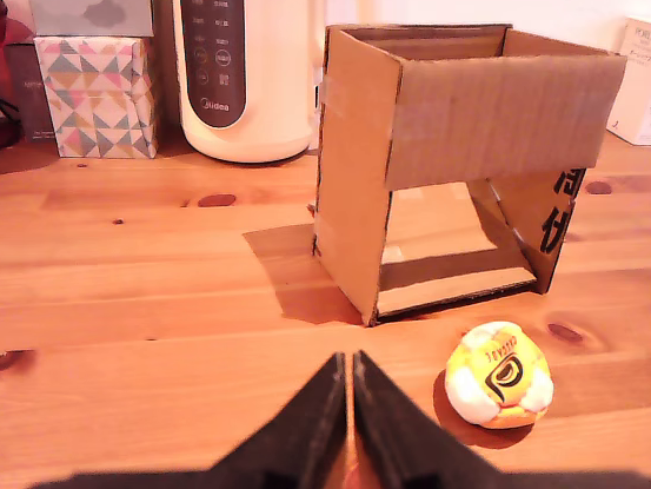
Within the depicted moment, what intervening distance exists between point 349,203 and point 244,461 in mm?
287

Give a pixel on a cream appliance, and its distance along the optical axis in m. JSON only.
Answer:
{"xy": [241, 59], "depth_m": 0.525}

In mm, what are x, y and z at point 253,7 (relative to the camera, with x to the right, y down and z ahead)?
(-67, -222, 504)

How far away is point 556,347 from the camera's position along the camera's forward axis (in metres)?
0.344

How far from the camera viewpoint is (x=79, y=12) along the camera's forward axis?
53.0 centimetres

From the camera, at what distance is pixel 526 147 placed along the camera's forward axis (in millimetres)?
332

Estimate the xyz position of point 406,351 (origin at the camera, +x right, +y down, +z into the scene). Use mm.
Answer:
(51, 68, 335)

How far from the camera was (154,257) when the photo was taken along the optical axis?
0.415 m

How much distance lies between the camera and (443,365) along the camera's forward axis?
325 mm

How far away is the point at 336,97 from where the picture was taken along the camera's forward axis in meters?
0.349

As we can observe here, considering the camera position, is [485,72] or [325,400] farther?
[485,72]

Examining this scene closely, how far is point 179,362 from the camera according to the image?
1.047 feet

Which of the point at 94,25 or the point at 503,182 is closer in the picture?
the point at 503,182

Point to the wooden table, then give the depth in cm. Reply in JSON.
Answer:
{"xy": [125, 316], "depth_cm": 35.3}

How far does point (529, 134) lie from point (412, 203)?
0.111 m

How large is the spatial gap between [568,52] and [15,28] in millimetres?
584

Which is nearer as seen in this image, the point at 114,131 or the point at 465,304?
the point at 465,304

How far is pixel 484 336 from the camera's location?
0.289 m

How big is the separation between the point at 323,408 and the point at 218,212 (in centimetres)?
40.0
